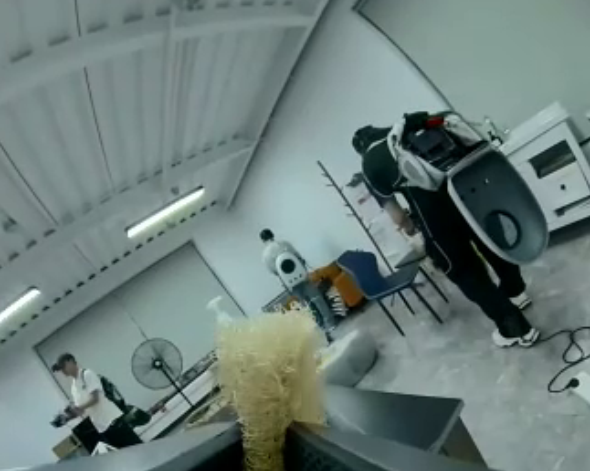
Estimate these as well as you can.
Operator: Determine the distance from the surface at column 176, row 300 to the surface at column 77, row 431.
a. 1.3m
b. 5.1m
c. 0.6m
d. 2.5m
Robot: d
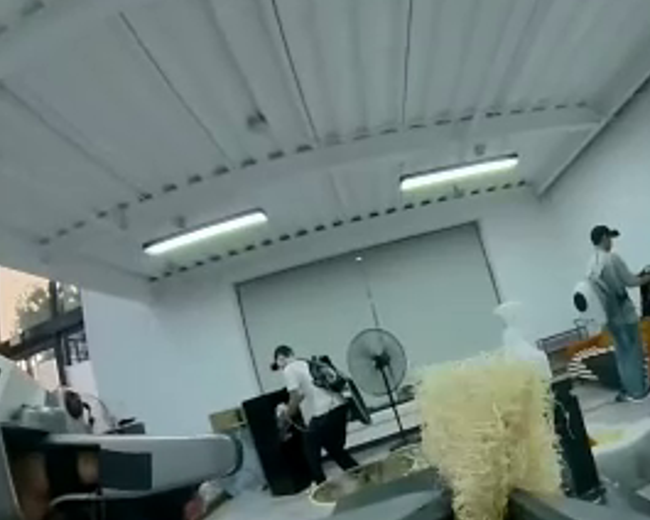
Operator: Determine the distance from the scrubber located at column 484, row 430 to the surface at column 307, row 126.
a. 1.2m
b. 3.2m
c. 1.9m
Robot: b
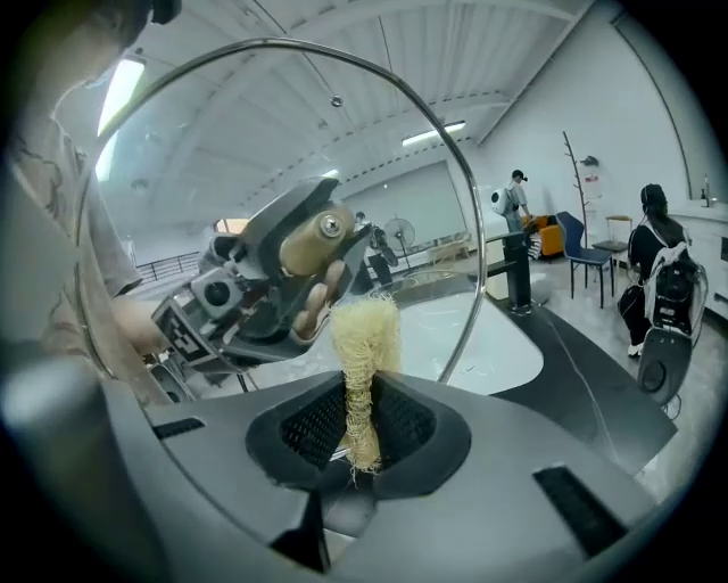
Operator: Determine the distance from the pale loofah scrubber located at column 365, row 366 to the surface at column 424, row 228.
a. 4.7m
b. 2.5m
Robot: a
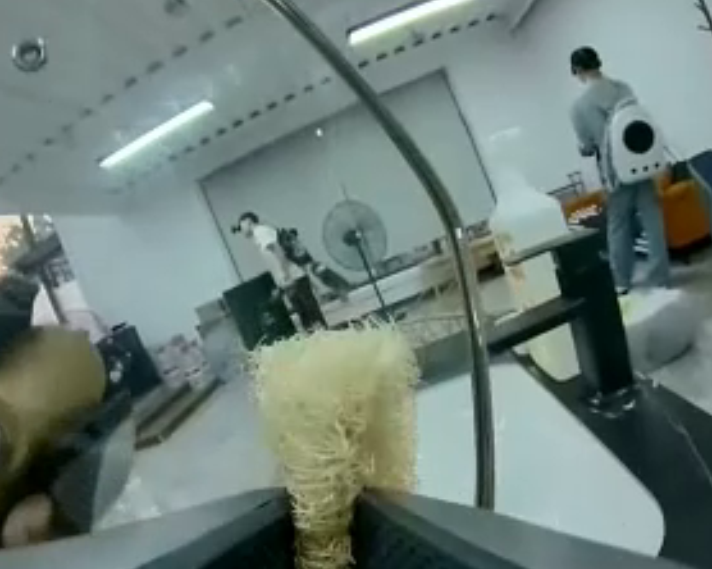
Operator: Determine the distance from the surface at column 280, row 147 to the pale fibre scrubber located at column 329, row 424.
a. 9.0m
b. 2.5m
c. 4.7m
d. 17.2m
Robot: c
